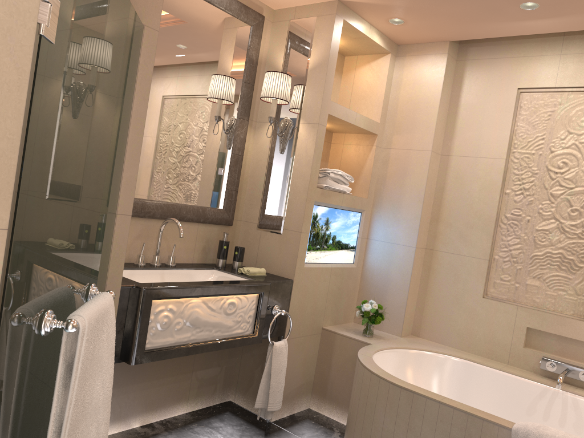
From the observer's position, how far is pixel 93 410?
136 cm

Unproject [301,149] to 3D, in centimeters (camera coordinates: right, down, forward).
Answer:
(6, -41, 300)

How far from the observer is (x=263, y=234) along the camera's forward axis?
10.3 feet

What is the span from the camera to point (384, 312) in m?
3.42

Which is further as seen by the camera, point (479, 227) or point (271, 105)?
point (479, 227)

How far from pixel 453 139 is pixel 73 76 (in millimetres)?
2330

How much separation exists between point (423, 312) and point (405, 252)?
0.43m

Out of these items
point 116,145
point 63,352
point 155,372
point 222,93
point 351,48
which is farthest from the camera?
point 351,48

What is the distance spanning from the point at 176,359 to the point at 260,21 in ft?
6.76

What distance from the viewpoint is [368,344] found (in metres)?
3.05

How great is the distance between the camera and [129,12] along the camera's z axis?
2511mm

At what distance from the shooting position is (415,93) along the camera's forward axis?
3.40 metres

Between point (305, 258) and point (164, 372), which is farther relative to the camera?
point (305, 258)

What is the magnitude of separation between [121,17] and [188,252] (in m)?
1.30

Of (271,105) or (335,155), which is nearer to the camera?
(271,105)

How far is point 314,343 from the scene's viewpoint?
10.6 ft

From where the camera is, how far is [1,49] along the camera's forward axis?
2.78 ft

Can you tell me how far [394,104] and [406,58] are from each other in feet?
1.04

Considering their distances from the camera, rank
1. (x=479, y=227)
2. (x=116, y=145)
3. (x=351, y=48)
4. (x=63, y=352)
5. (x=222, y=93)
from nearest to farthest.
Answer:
(x=63, y=352)
(x=116, y=145)
(x=222, y=93)
(x=479, y=227)
(x=351, y=48)

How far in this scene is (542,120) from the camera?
121 inches

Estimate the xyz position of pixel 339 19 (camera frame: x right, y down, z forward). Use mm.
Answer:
(274, -1162, 2949)

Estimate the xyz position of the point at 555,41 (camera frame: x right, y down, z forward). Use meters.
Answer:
(1.58, -1.06, 3.02)

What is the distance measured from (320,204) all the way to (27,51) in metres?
2.29
